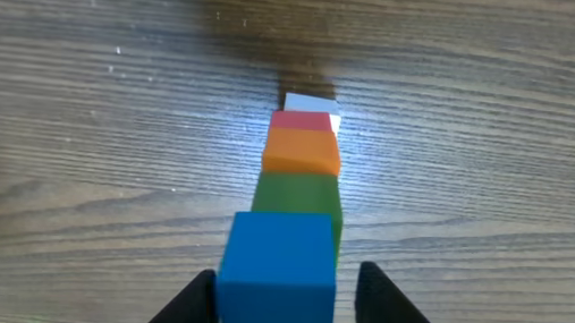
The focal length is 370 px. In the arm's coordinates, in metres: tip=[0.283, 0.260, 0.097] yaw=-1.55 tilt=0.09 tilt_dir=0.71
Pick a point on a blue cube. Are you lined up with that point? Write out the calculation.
Blue cube: pixel (278, 286)
Spot straight below the gripper: (278, 290)
Error right in the image ≈ 0.001 m
Error up in the image ≈ 0.015 m
Image right, in the arm's axes = (cos(yaw), sin(yaw)) = (cos(-1.55), sin(-1.55)) = (0.021, -1.000)
Image up, in the arm's axes = (-sin(yaw), cos(yaw)) = (1.000, 0.021)
Move = error right × image right + error up × image up = 0.001 × (0.021, -1.000) + 0.015 × (1.000, 0.021) = (0.015, -0.001) m
Target = tip + move = (0.283, 0.260) + (0.015, -0.001) = (0.298, 0.259) m
Distance to move = √(0.015² + (-0.001)²) = 0.015 m
Lined up (within 0.02 m)? 0.015 < 0.02, so yes
